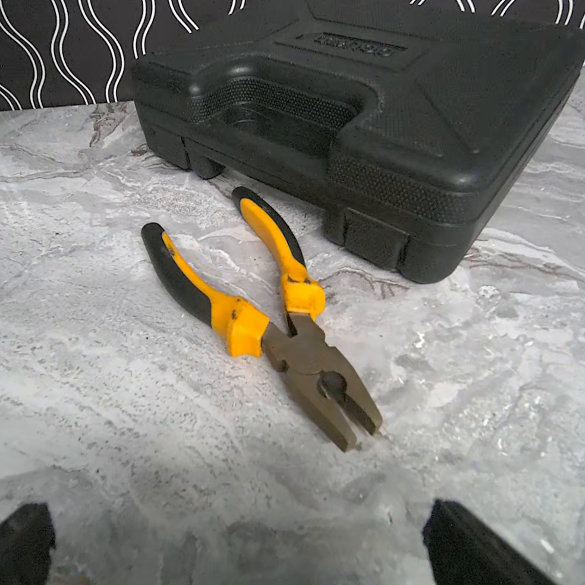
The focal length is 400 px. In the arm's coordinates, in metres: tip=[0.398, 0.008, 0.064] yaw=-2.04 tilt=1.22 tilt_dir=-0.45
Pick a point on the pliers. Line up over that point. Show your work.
Pliers: pixel (320, 377)
Spot straight below the gripper: (254, 579)
Offset right in the image ≈ 0.029 m
Offset up in the image ≈ 0.062 m
Image right, in the arm's axes = (cos(yaw), sin(yaw)) = (cos(-2.04), sin(-2.04)) = (-0.452, -0.892)
Image up, in the arm's axes = (-sin(yaw), cos(yaw)) = (0.892, -0.452)
Move = offset right × image right + offset up × image up = 0.029 × (-0.452, -0.892) + 0.062 × (0.892, -0.452) = (0.042, -0.054) m
Target = tip + move = (0.398, 0.008) + (0.042, -0.054) = (0.440, -0.046) m
Length of the move = √(0.042² + (-0.054)²) = 0.068 m
Already lined up (within 0.02 m)? 0.068 ≥ 0.02, so no
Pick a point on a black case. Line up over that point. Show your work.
Black case: pixel (388, 109)
Spot straight below the gripper: (254, 579)
Offset right in the image ≈ 0.074 m
Offset up in the image ≈ 0.171 m
Image right, in the arm's axes = (cos(yaw), sin(yaw)) = (cos(-2.04), sin(-2.04)) = (-0.452, -0.892)
Image up, in the arm's axes = (-sin(yaw), cos(yaw)) = (0.892, -0.452)
Move = offset right × image right + offset up × image up = 0.074 × (-0.452, -0.892) + 0.171 × (0.892, -0.452) = (0.119, -0.143) m
Target = tip + move = (0.398, 0.008) + (0.119, -0.143) = (0.517, -0.135) m
Length of the move = √(0.119² + (-0.143)²) = 0.186 m
Already lined up (within 0.02 m)? 0.186 ≥ 0.02, so no
